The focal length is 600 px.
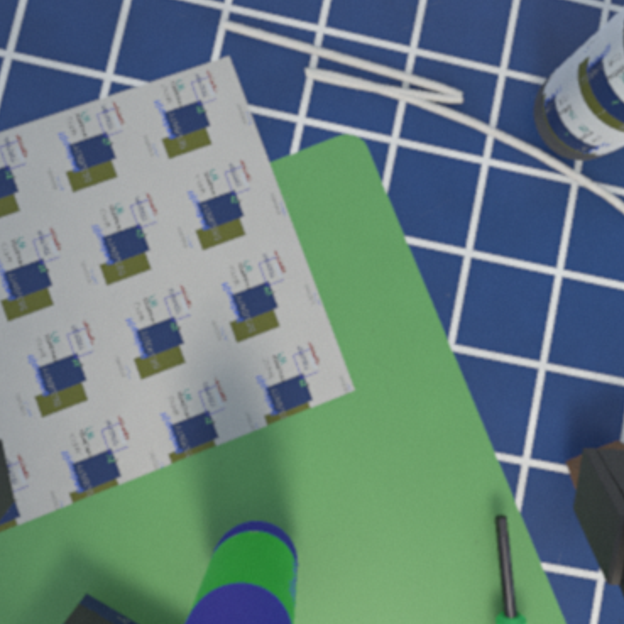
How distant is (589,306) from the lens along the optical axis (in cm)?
35.0

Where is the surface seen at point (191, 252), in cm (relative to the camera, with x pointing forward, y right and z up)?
(35.1, -6.8, 3.5)

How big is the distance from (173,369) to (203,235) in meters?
0.078

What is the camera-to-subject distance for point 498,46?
0.345 metres

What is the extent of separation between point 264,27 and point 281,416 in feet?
0.752

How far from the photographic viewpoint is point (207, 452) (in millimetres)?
355

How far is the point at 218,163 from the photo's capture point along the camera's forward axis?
34.9cm

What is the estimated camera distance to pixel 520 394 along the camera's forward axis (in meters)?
0.352

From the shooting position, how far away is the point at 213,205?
0.350 metres

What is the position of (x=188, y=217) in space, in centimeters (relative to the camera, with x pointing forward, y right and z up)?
(35.0, -7.1, 5.6)

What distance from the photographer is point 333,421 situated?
1.160 feet

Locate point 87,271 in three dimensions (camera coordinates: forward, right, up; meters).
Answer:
(0.352, -0.126, 0.024)

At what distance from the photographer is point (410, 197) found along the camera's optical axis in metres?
0.349

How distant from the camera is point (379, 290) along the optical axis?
35.1 cm
